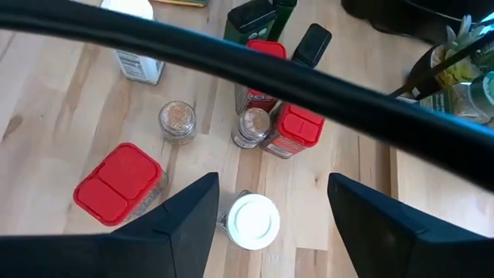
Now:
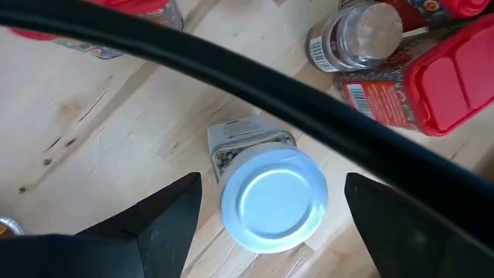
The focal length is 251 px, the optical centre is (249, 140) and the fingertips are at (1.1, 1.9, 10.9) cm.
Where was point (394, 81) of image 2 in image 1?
[279, 135]
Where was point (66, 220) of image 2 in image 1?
out of view
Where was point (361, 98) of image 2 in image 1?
[277, 148]
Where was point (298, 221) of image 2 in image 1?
[269, 227]
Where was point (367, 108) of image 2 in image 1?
[283, 151]
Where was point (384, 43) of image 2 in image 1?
[262, 123]
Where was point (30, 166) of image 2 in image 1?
out of view
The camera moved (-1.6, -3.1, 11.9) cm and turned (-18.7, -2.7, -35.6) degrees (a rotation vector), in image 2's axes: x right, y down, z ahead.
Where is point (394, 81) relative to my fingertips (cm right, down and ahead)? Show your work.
In image 1: (279, 135)
Lens distortion: small
With the camera's turn undone = (279, 135) rotated by (18.7, 2.7, 35.6) degrees = (315, 79)
Parallax in x = 315 - 394 = -79 px
Pixels from centre = 315 - 249 = 66 px
Depth = (focal length × move right - pixels from centre × move ahead) / parallax = (251 × (-1.6) - 66 × 11.9) / (-79) = (-401.6 - 785.4) / (-79) = -1187 / (-79) = 15.0 cm
Right of the camera = (x - centre x) × depth / focal length = (394 - 249) × 15.0 / 251 = 8.7 cm
Down from the camera = (y - centre y) × depth / focal length = (81 - 140) × 15.0 / 251 = -3.5 cm
From the fingertips = (right, down, depth) - fingertips = (8.7, -3.5, 15.0) - (1.1, 1.9, 10.9) = (7.6, -5.4, 4.1) cm
Would the fingertips close on that exact spot? no
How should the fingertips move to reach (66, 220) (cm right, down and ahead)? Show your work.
In image 1: out of view, so can't triangulate
Depth ≈ 18.9 cm
Right of the camera ≈ -14.0 cm
Down from the camera ≈ 6.1 cm
From the fingertips = (right, down, depth) - fingertips = (-14.0, 6.1, 18.9) - (1.1, 1.9, 10.9) = (-15.1, 4.2, 8.0) cm
Would the fingertips close on that exact spot? no
